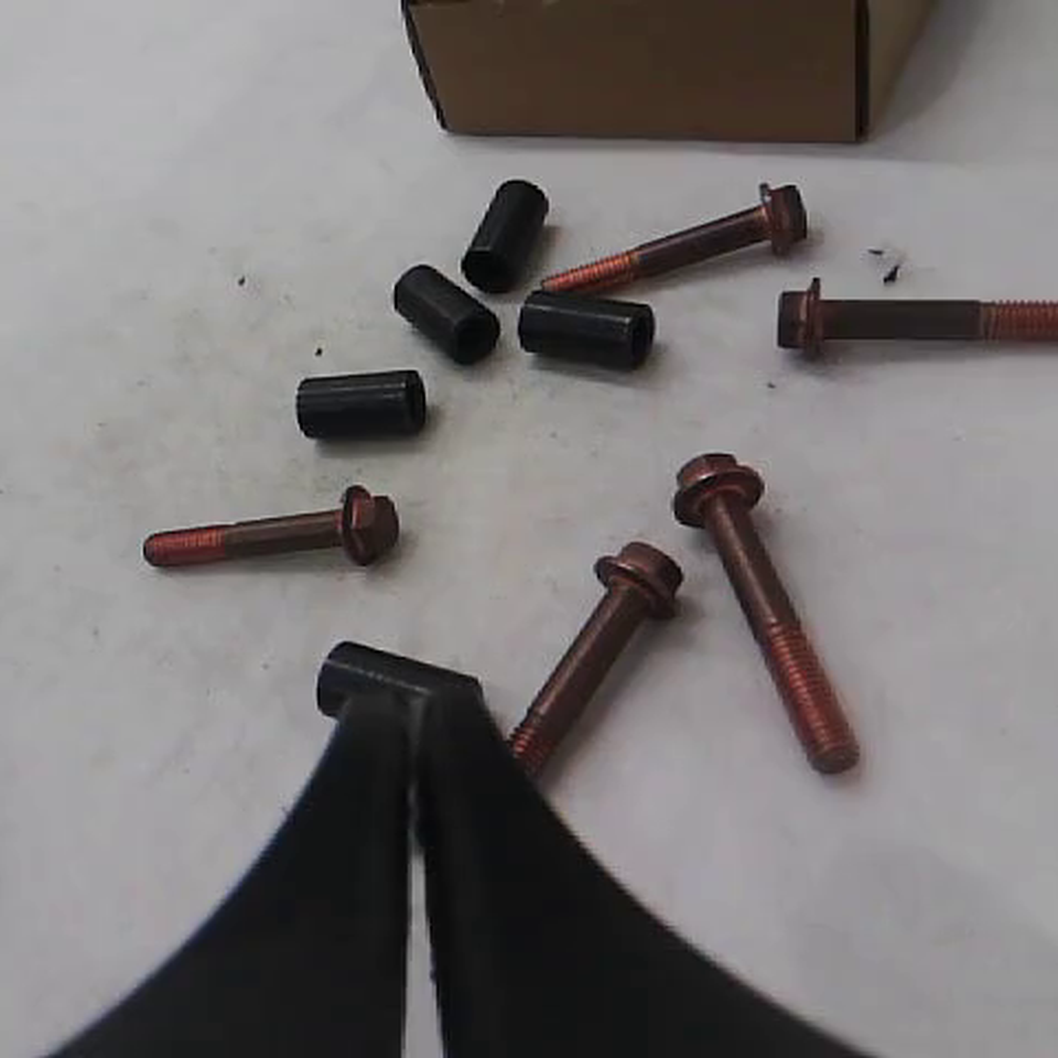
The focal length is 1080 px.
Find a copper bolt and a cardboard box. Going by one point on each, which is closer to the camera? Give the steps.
Copper bolt: pixel (717, 497), depth: about 23.2 cm
Cardboard box: pixel (801, 71), depth: about 30.2 cm
Depths: 23.2 < 30.2
Answer: copper bolt
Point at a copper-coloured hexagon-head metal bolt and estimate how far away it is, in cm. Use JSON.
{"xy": [644, 578], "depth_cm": 22.4}
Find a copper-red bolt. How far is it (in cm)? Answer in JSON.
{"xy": [810, 320], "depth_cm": 25.9}
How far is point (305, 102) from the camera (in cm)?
42.8
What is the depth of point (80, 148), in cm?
46.3
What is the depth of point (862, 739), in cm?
20.5
